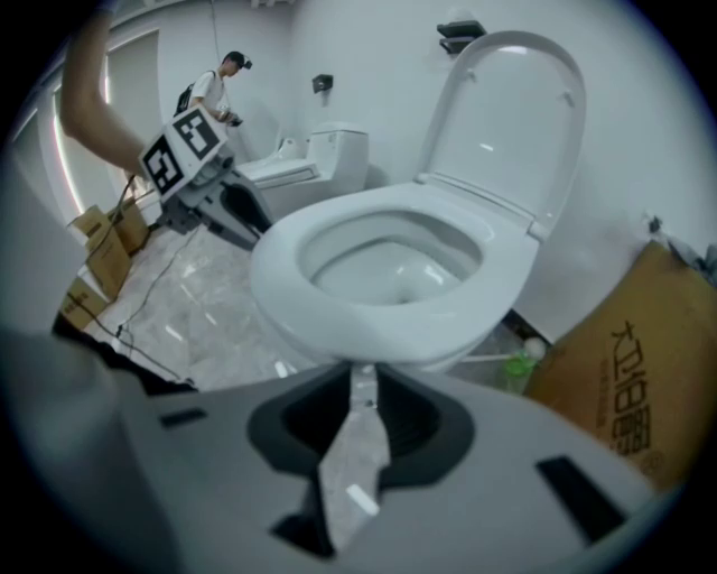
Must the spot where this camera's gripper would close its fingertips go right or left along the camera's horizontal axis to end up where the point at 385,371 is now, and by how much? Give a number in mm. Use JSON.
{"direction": "right", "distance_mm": 20}

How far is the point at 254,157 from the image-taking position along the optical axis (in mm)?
1555

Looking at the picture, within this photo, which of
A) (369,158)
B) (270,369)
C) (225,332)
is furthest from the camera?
(369,158)

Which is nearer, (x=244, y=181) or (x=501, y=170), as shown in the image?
(x=244, y=181)

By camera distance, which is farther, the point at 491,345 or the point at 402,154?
the point at 402,154

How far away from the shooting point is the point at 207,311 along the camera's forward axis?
60.3 centimetres

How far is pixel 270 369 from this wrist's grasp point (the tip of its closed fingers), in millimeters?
550

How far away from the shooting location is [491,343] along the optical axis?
0.575 meters

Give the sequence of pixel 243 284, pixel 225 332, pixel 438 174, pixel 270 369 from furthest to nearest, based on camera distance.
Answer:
pixel 243 284 > pixel 225 332 > pixel 270 369 > pixel 438 174

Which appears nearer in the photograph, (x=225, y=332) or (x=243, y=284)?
(x=225, y=332)

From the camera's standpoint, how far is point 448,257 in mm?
381

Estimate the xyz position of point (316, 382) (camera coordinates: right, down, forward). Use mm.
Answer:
(-23, 50, 75)

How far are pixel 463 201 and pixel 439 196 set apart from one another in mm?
61

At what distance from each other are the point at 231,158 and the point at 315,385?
258mm

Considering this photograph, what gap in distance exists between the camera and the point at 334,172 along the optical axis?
2.340ft

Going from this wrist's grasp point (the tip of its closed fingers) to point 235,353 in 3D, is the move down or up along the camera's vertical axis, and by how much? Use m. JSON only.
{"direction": "down", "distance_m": 0.213}

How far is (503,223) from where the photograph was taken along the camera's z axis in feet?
0.945

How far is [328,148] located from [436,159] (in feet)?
1.889

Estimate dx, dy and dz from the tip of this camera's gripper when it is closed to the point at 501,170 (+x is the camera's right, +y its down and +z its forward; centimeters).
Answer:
(34.4, -32.4, 19.0)

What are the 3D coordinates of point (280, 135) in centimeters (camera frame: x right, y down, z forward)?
(-79.4, -140.7, 120.8)

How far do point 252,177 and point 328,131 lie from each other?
0.451m

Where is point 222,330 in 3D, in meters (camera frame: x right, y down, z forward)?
(-0.580, 0.199, 0.558)

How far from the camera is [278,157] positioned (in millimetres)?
1233

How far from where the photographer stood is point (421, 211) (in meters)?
0.342

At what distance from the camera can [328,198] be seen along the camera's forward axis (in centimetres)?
79.6

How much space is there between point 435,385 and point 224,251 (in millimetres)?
1276

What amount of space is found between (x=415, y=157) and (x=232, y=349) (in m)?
1.156
